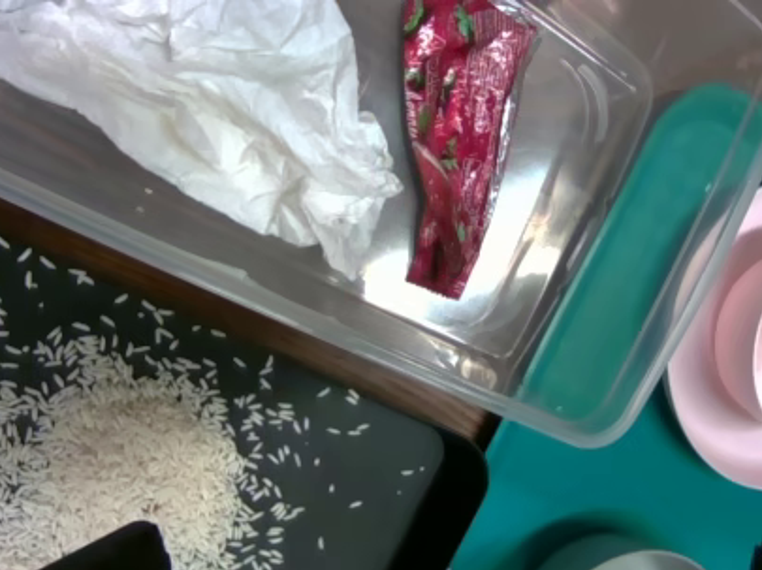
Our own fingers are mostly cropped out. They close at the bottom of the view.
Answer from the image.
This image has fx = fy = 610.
Which way should you move, and how far in each direction, so you point directly at the red wrapper?
a: right 0.1 inches and up 2.8 inches
b: right 0.1 inches and down 2.8 inches
a
Am I to the right of the white tissue near (211,81), meaning I should slide left?
a: Yes
b: No
a
Up or down, and how much, to bring the fingers in line with the white tissue near (211,81) in the wrist camera picture?
a: up 2.3 inches
b: down 2.3 inches
a
I need the approach-axis distance from the fingertips to the white tissue near (211,81).
a: 3.4 inches
b: 7.1 inches
c: 1.6 inches
b
How far does the TCP still need to travel forward to reach the level of the black tray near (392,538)?
a: 3.6 inches
b: 6.8 inches
b
Give the lateral move that would center the gripper on the black tray.
a: right 1.5 inches
b: left 1.5 inches
b
Guess how far the red wrapper is from the lens.
a: 17.1 inches
b: 29.1 inches
c: 10.1 inches
c
